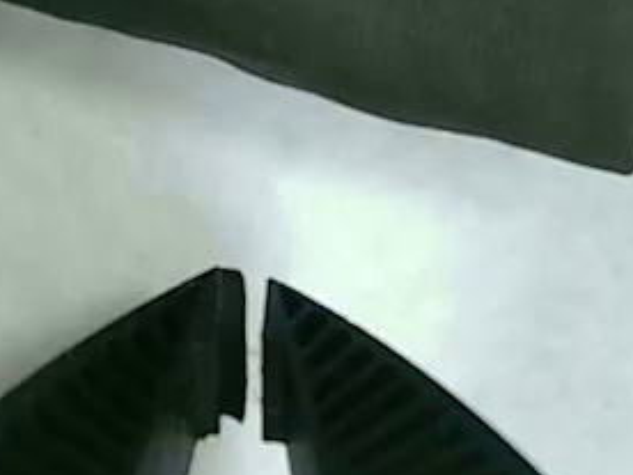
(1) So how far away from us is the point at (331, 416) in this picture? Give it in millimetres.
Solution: 106 millimetres
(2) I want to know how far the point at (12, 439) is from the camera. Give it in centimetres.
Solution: 10.0 centimetres
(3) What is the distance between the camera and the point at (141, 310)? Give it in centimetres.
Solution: 12.1 centimetres
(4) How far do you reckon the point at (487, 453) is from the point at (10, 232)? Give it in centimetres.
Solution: 6.6 centimetres
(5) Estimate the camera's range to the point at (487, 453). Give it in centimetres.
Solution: 9.9 centimetres
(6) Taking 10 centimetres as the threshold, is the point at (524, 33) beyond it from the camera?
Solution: yes
